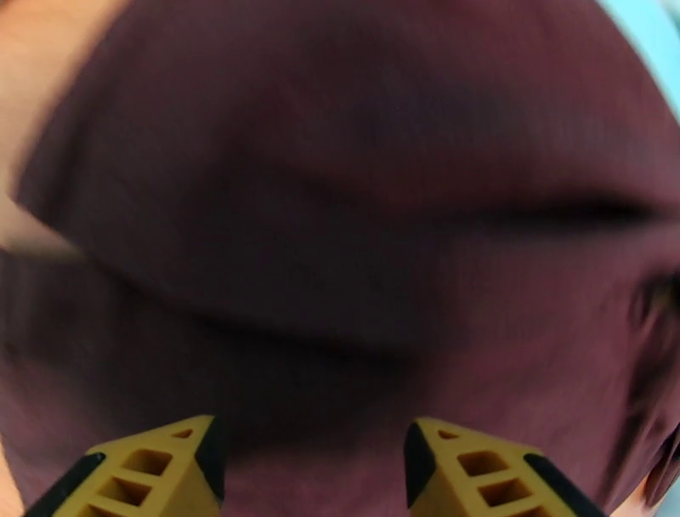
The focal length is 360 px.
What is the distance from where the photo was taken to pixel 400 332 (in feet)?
0.358

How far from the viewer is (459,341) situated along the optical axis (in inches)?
4.44

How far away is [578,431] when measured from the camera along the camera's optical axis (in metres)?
0.129

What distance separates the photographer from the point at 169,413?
100 mm

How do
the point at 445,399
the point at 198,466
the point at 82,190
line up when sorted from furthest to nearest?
1. the point at 445,399
2. the point at 82,190
3. the point at 198,466

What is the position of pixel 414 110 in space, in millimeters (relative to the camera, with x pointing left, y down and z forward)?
(-32, -51, 109)

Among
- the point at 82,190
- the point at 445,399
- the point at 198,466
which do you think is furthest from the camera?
the point at 445,399

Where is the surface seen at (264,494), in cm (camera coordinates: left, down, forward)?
(1.9, 8.2, 10.5)

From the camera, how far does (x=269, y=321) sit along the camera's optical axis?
10.4 centimetres

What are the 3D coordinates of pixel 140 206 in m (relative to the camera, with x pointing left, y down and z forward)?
(0.054, -0.017, 0.098)

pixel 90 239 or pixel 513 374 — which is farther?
pixel 513 374

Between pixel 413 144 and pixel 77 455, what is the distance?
16.5cm

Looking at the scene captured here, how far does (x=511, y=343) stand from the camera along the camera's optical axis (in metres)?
0.117

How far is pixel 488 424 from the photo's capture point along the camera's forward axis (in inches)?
4.64

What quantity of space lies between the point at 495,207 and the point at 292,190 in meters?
0.072

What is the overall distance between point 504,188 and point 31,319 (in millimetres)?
176

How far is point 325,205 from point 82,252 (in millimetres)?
80

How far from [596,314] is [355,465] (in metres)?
0.128

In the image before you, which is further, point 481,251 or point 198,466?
point 481,251

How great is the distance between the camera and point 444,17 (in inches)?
4.40

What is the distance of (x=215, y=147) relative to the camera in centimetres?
10.1

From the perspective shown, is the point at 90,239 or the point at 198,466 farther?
the point at 90,239

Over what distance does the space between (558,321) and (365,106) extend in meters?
0.114
